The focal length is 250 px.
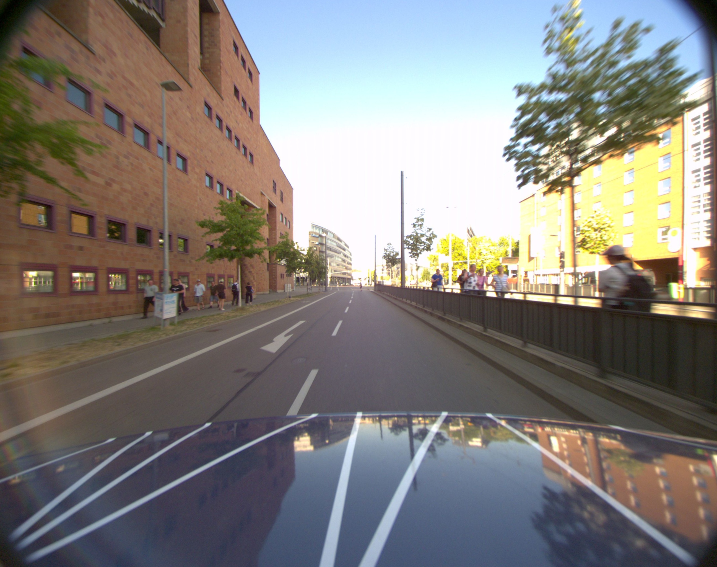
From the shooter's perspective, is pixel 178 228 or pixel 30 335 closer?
pixel 30 335

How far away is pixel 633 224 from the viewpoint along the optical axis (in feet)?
106

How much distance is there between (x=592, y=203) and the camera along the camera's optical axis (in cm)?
3812

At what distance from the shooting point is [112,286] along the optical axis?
10.2 m

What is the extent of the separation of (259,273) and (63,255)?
24205mm

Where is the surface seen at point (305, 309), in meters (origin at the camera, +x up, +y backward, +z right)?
(-1.53, -16.46, -3.54)

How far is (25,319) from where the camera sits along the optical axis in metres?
7.27

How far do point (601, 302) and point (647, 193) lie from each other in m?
44.0

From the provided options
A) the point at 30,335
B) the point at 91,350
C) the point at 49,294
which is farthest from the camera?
the point at 49,294

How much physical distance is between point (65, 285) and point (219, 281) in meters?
9.13

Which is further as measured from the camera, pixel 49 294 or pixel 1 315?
pixel 49 294

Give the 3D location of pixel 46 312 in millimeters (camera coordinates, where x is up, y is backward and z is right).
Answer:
(-806, -7756, -9655)

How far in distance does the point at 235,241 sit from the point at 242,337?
21.7 feet

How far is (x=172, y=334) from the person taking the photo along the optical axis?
8.73m

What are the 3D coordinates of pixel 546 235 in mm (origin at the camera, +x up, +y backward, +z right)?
(9586, -47812, 35413)

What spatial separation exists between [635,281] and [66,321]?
45.8 ft

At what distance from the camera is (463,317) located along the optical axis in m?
7.05

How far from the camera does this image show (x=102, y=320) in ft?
30.9

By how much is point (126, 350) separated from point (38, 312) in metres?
3.61

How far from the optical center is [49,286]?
7.88 m

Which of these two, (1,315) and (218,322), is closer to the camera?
(1,315)

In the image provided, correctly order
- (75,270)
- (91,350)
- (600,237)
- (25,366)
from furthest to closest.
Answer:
1. (600,237)
2. (75,270)
3. (91,350)
4. (25,366)

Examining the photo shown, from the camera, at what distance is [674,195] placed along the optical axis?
28.1 meters
